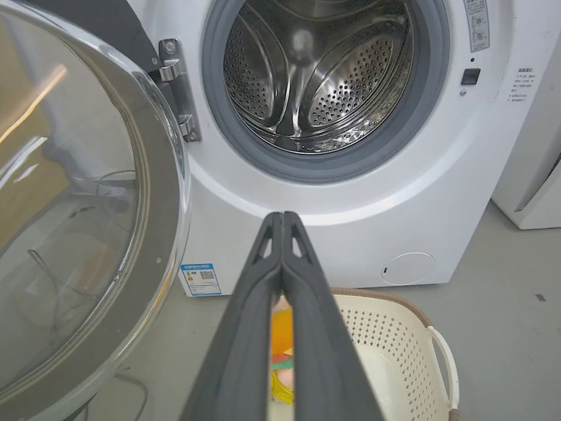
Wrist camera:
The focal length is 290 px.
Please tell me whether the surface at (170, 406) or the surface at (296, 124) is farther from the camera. the surface at (296, 124)
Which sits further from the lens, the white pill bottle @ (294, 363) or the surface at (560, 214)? white pill bottle not found
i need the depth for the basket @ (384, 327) 52.2 centimeters
